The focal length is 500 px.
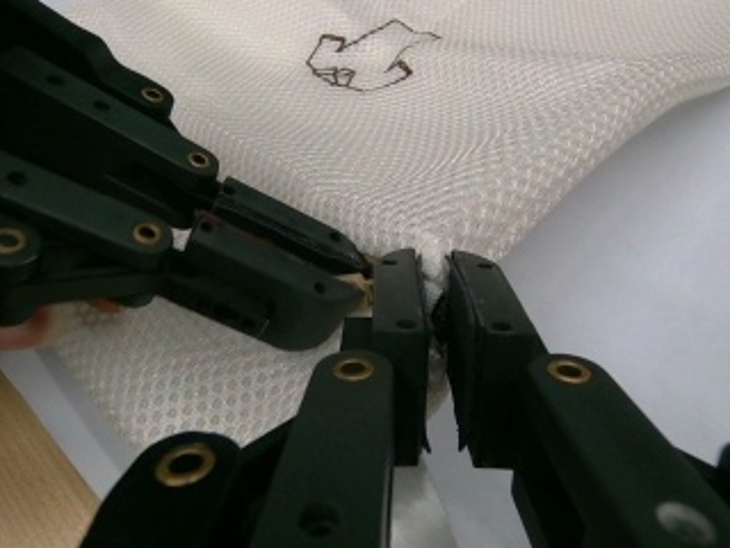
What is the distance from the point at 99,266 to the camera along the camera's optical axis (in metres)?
0.10

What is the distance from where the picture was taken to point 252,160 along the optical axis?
17.2cm

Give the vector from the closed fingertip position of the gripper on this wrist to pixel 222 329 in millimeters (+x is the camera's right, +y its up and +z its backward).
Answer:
(-54, -9, -30)

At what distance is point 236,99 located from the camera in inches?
8.56

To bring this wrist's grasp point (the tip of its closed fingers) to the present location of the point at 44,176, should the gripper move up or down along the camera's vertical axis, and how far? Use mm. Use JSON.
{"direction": "up", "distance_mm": 25}

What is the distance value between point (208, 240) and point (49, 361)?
11.0 centimetres

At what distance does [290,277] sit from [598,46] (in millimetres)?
228

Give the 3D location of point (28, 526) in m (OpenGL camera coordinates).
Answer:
(-0.094, -0.071, -0.143)

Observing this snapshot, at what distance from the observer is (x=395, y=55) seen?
0.786 feet

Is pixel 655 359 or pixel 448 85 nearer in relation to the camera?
pixel 655 359

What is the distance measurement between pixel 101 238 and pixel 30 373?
101mm

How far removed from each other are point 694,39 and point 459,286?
235 millimetres

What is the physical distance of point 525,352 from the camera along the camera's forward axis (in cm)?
7.3

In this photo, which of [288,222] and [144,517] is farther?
[288,222]

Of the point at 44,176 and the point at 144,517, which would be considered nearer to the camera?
the point at 144,517

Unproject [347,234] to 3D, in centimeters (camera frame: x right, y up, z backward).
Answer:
(-0.4, 1.0, -13.0)

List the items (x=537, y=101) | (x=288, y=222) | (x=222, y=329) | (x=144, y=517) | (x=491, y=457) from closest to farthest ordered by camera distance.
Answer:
(x=144, y=517), (x=491, y=457), (x=288, y=222), (x=222, y=329), (x=537, y=101)

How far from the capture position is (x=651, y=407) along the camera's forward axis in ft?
0.47

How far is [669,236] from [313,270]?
0.15 metres

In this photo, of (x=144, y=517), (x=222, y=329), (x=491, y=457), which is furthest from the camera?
(x=222, y=329)

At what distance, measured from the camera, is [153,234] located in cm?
10.3

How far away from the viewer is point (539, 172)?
131 millimetres

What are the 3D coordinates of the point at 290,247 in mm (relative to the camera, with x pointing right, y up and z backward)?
(-15, 5, -100)

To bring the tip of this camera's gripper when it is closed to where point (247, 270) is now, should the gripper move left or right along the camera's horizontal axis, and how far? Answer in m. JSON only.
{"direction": "left", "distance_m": 0.035}

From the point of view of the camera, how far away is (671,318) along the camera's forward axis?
0.16 metres

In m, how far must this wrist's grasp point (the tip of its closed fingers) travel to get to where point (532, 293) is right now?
0.07

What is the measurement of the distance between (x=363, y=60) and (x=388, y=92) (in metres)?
0.03
